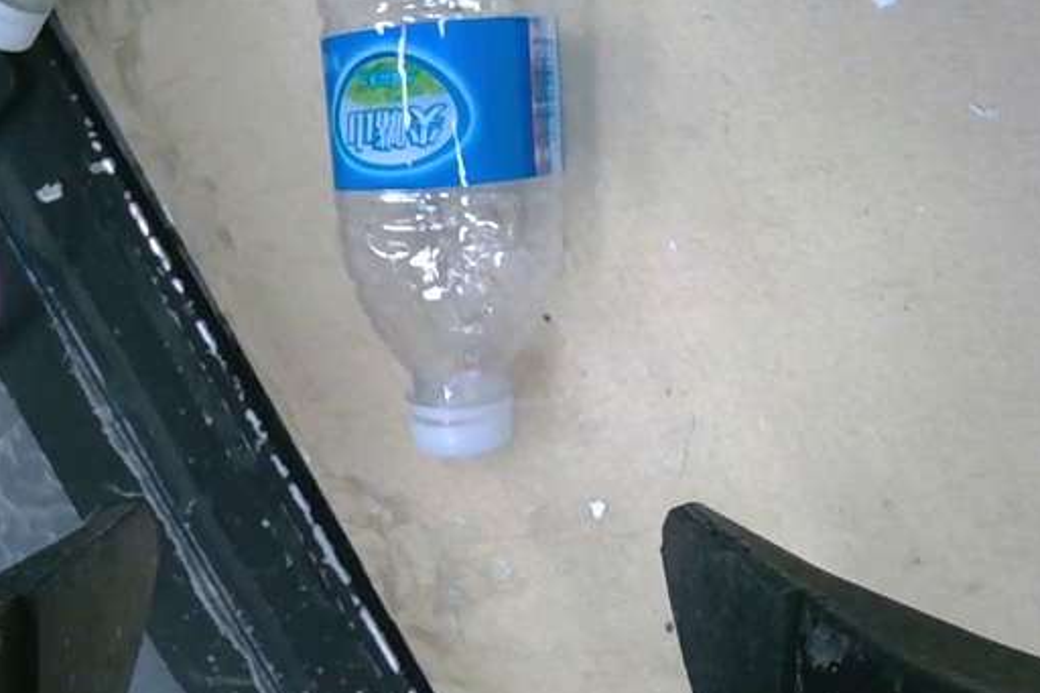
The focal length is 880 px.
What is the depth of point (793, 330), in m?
0.250
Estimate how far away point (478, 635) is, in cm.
32.9
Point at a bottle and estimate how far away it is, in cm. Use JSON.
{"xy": [439, 29], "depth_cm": 20.7}
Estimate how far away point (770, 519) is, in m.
0.270
